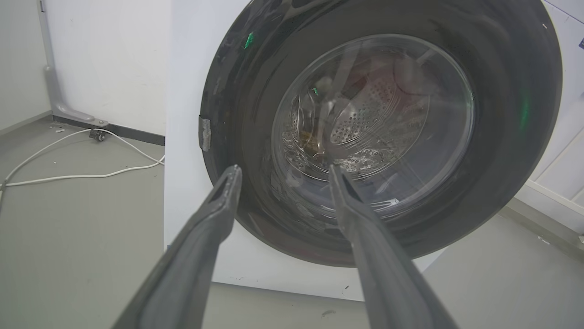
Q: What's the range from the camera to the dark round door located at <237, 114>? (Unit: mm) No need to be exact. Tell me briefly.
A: It's 312 mm away.
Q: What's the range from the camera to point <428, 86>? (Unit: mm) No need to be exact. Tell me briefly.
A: It's 341 mm away.
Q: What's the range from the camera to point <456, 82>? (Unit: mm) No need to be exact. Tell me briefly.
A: It's 313 mm away.
